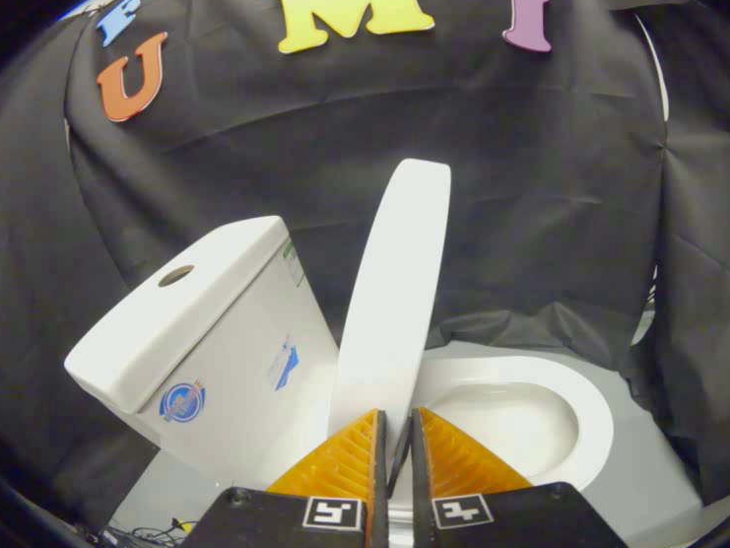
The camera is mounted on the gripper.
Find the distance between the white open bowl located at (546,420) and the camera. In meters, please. 0.462 meters
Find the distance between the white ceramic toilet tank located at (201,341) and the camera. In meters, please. 0.268 meters
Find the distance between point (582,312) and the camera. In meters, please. 0.952 meters
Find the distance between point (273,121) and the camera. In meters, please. 0.750 meters
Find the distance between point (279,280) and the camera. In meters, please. 0.437 meters
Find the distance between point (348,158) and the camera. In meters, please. 0.820 meters
